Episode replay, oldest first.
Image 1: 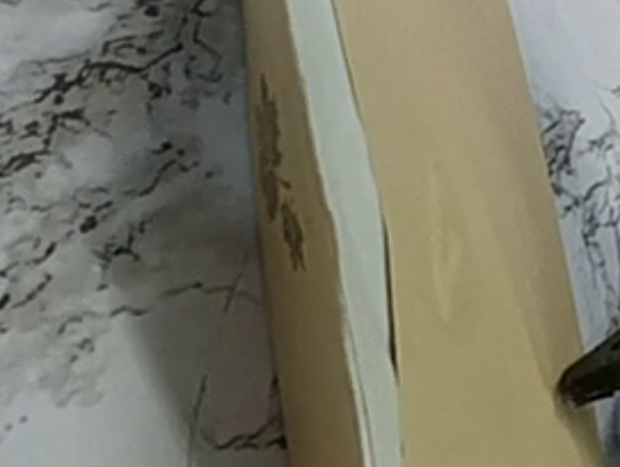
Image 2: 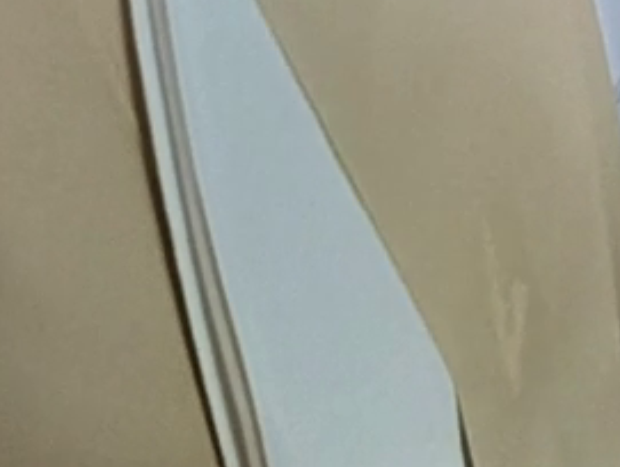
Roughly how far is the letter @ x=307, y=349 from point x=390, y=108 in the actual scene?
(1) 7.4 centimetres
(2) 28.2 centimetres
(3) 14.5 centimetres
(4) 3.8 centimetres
4
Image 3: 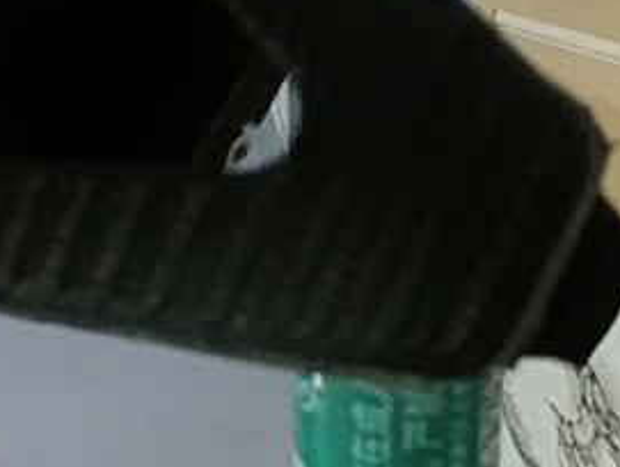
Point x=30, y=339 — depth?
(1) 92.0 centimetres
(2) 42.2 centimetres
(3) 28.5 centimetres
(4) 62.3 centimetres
4
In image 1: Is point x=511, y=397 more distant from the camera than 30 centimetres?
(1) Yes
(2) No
2
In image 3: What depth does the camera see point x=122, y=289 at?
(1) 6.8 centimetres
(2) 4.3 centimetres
2
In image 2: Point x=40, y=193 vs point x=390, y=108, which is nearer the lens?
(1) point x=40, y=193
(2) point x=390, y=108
1
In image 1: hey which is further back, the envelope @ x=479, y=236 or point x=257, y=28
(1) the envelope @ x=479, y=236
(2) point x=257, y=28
1
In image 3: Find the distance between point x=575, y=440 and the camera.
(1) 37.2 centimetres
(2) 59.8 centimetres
1
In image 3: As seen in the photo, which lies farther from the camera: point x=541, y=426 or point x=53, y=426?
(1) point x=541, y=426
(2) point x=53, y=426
2
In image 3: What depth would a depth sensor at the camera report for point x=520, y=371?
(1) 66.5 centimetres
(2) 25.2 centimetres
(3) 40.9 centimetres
3
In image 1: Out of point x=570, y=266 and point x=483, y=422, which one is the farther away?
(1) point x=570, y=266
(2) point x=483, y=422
1
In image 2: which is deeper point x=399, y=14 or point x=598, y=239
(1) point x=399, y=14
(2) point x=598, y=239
2
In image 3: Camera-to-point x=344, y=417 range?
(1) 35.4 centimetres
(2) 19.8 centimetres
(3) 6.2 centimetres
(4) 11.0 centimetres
3
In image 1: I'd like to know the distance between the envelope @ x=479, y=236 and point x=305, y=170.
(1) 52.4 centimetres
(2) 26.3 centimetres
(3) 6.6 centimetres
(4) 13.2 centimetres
3
